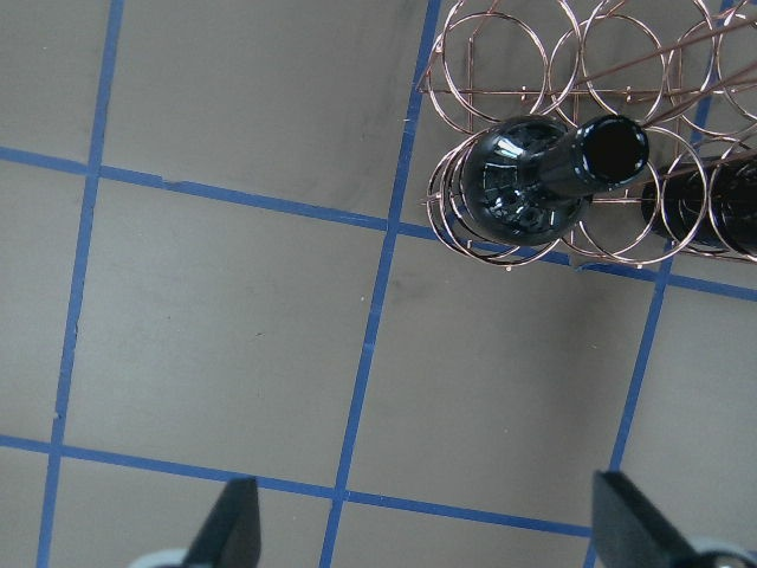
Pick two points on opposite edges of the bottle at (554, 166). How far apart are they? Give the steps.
Real size ≈ 6.4 cm
Edges: (554, 118), (554, 239)
Apparent size = 239 - 118 = 121 px
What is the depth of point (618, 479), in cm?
13.7
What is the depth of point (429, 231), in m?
0.455
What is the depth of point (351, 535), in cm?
48.6
